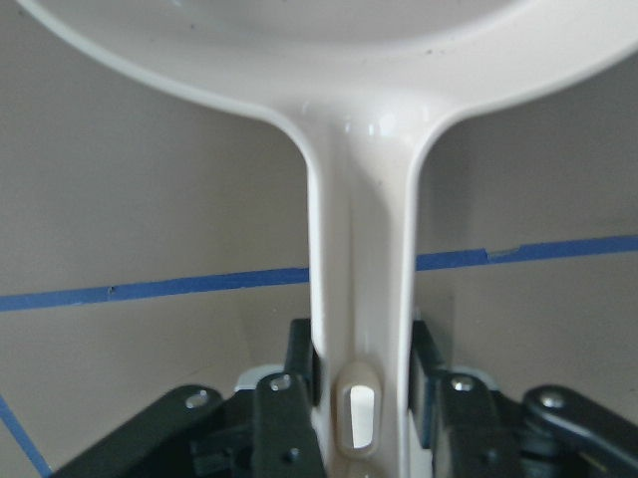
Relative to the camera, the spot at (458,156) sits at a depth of 191 mm.
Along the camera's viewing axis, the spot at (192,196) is 200 mm out.
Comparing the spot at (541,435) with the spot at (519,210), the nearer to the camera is the spot at (541,435).
